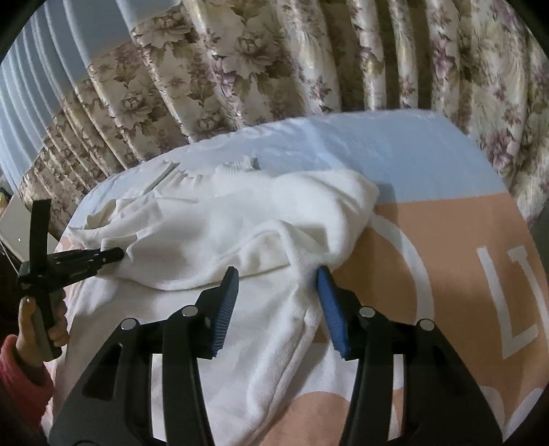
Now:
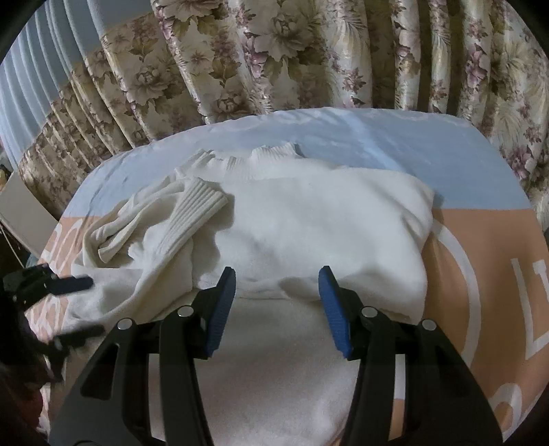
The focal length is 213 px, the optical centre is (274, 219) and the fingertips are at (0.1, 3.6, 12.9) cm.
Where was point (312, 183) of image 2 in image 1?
[261, 192]
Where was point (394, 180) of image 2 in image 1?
[335, 179]
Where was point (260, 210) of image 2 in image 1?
[221, 221]
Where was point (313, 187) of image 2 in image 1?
[262, 196]
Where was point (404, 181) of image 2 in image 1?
[344, 179]
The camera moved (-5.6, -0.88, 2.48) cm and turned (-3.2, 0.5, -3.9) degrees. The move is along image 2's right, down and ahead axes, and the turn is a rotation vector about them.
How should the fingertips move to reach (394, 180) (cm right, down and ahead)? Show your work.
In image 1: (335, 179)
Lens distortion: too large to triangulate
Depth ≈ 16.2 cm
Right of the camera ≈ 10.5 cm
Down from the camera ≈ -3.4 cm
From the fingertips = (right, down, depth) − fingertips = (10.5, -3.4, 16.2) − (0.1, 3.6, 12.9) = (10.4, -7.0, 3.3) cm
Would closing now pinch that exact spot? no
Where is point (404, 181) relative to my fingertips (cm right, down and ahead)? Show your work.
In image 1: (344, 179)
Lens distortion: too large to triangulate
Depth ≈ 15.9 cm
Right of the camera ≈ 11.3 cm
Down from the camera ≈ -3.3 cm
From the fingertips = (right, down, depth) − fingertips = (11.3, -3.3, 15.9) − (0.1, 3.6, 12.9) = (11.2, -6.9, 3.0) cm
Would closing now pinch that exact spot? no
